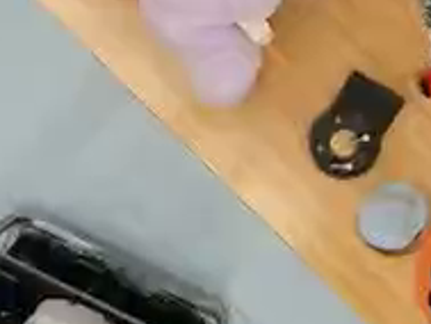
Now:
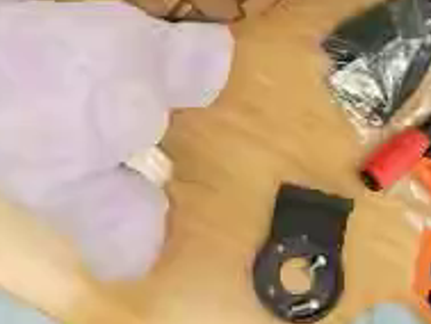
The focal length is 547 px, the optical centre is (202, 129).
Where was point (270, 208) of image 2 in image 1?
[338, 87]
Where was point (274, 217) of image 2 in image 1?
[339, 95]
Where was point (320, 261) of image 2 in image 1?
[365, 137]
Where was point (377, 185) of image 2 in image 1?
out of view
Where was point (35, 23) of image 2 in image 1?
out of view
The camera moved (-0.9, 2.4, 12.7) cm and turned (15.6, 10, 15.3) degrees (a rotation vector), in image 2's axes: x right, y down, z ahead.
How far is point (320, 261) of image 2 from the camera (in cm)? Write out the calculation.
In image 1: (365, 137)
Lens distortion: small
Without the rotation = (365, 137) rotated by (-15.6, -10, -15.3) degrees = (285, 254)
Disparity in x = 285 - 320 = -35 px
Pixels from centre = 285 - 202 = 83 px
Depth = (focal length * move right - pixels from centre * move ahead) / disparity = (547 * (-0.9) - 83 * 12.7) / (-35) = (-492.3 - 1054.1) / (-35) = -1546.4 / (-35) = 44.2 cm
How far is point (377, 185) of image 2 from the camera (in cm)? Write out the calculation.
In image 1: out of view, so can't triangulate
Depth by eye: about 45.4 cm
